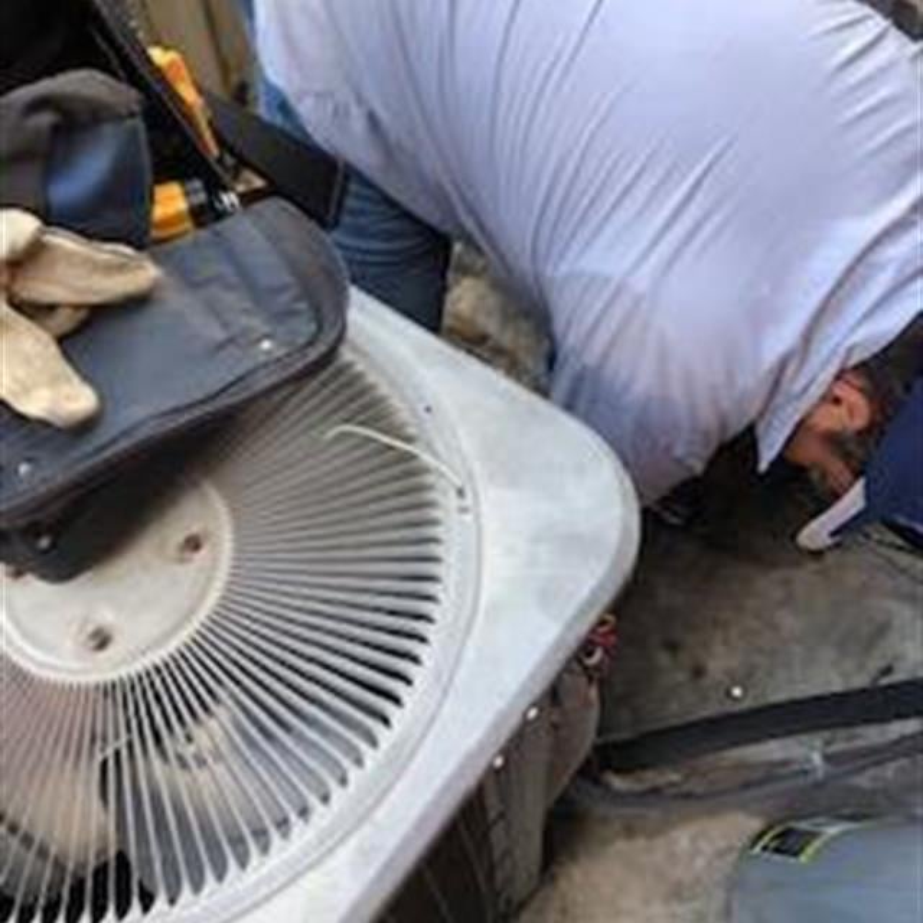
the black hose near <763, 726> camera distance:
3.0 meters
